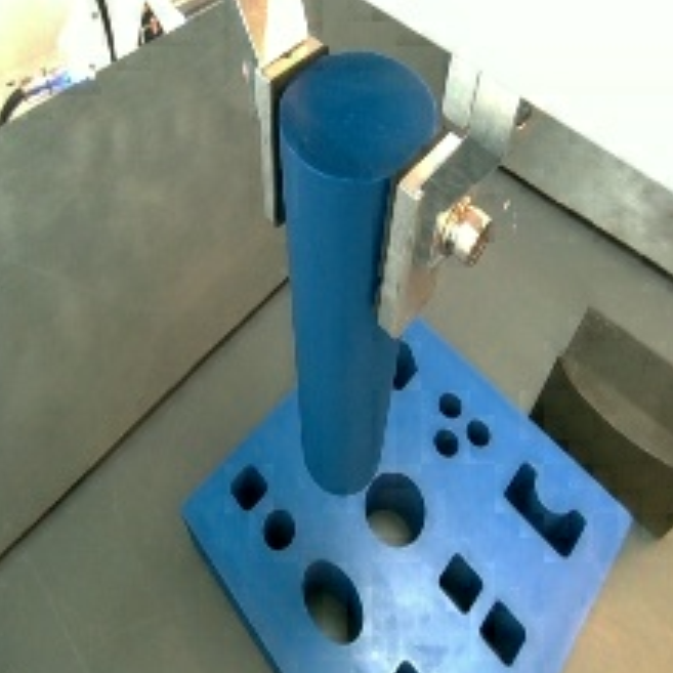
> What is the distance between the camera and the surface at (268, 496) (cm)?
34
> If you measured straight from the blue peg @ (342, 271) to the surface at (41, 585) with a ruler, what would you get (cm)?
35
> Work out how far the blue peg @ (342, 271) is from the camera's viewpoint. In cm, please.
13
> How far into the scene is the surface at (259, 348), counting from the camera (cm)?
48
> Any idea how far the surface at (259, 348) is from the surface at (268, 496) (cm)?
16
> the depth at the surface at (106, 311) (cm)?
40
